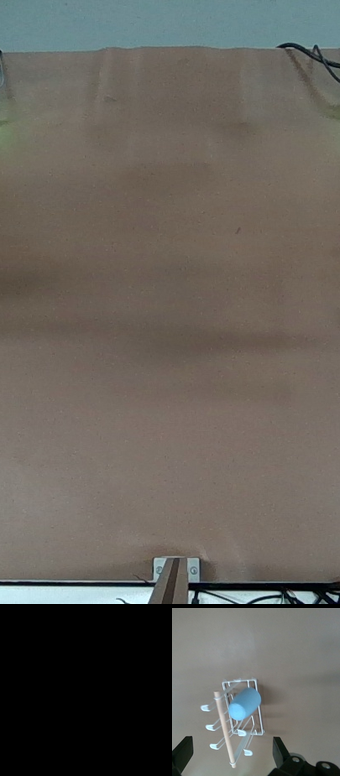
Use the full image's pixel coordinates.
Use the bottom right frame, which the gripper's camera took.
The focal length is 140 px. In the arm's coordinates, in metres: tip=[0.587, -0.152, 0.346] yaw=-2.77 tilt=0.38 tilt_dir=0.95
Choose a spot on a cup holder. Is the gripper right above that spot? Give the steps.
Cup holder: at (241, 732)
Going straight down, the gripper lands at: (268, 683)
Offset right in the image ≈ -0.053 m
Offset up in the image ≈ -0.112 m
Image right, in the arm's axes = (cos(yaw), sin(yaw)) = (cos(-2.77), sin(-2.77)) = (-0.932, -0.363)
Image up, in the arm's axes = (-sin(yaw), cos(yaw)) = (0.363, -0.932)
Move = offset right × image right + offset up × image up = -0.053 × (-0.932, -0.363) + (-0.112) × (0.363, -0.932) = (0.009, 0.124) m
Target = tip + move = (0.587, -0.152) + (0.009, 0.124) = (0.596, -0.028) m
Distance to move = √(0.009² + 0.124²) = 0.124 m
Lined up (within 0.02 m)? 0.124 ≥ 0.02, so no
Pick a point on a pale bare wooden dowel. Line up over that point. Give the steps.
Pale bare wooden dowel: at (224, 727)
Going straight down, the gripper lands at: (268, 683)
Offset right in the image ≈ -0.099 m
Offset up in the image ≈ -0.090 m
Image right, in the arm's axes = (cos(yaw), sin(yaw)) = (cos(-2.77), sin(-2.77)) = (-0.932, -0.363)
Image up, in the arm's axes = (-sin(yaw), cos(yaw)) = (0.363, -0.932)
Move = offset right × image right + offset up × image up = -0.099 × (-0.932, -0.363) + (-0.090) × (0.363, -0.932) = (0.060, 0.120) m
Target = tip + move = (0.587, -0.152) + (0.060, 0.120) = (0.647, -0.032) m
Distance to move = √(0.060² + 0.120²) = 0.134 m
Already lined up (within 0.02 m)? 0.134 ≥ 0.02, so no
